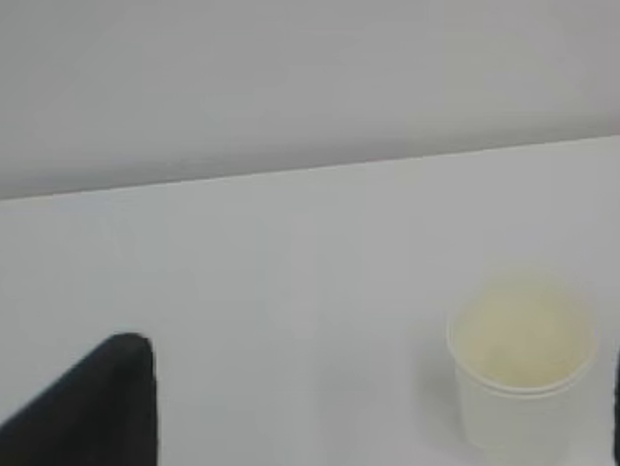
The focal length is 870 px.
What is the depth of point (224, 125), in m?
0.66
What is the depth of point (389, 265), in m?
0.57
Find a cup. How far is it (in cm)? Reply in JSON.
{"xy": [521, 338], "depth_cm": 44.2}
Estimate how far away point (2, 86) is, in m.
0.62
